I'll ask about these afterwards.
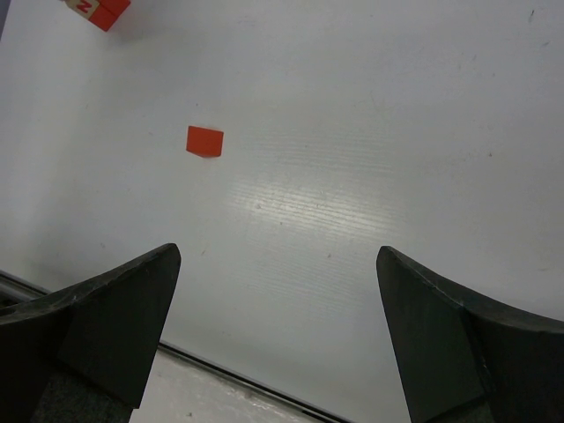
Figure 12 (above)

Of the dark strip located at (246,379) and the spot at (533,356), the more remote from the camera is the dark strip located at (246,379).
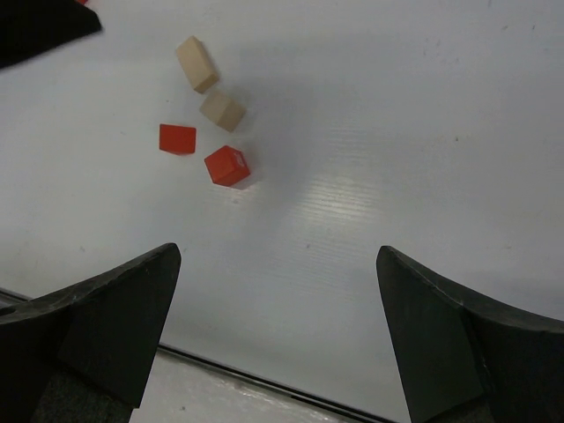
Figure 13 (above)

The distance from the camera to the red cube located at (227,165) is 33.8 cm.
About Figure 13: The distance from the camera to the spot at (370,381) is 30.4 cm.
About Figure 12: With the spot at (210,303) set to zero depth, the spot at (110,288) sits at -27.7 cm.
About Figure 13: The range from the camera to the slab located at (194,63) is 38.0 cm.
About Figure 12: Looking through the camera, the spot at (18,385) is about 6.4 cm away.
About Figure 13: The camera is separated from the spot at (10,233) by 50.4 cm.
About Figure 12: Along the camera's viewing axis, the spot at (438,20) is 31.2 cm out.
